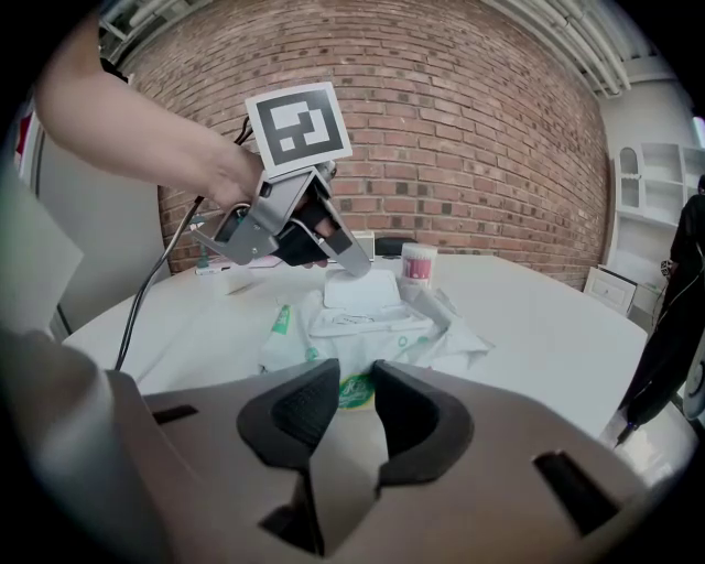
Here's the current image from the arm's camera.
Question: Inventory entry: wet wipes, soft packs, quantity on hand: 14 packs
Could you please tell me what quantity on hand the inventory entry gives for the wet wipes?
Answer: The inventory entry gives 14 packs of wet wipes on hand.

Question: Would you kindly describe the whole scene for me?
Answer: A wide-angle view shows a white table in front of a brick wall, with a soft white package and a few other items on it. A person's arm reaches in from the left with a metallic gripper that carries a black-and-white square marker, while another gripper's black-tipped jaws fill the foreground. Someone in dark clothing is partly visible at the right edge, near white shelves.

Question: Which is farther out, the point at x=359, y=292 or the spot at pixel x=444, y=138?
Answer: the spot at pixel x=444, y=138

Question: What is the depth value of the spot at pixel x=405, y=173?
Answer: 50 cm

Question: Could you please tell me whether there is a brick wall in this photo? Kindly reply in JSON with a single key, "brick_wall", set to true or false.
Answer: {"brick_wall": true}

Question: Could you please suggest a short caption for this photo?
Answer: Gripper reaching toward a wipes pack

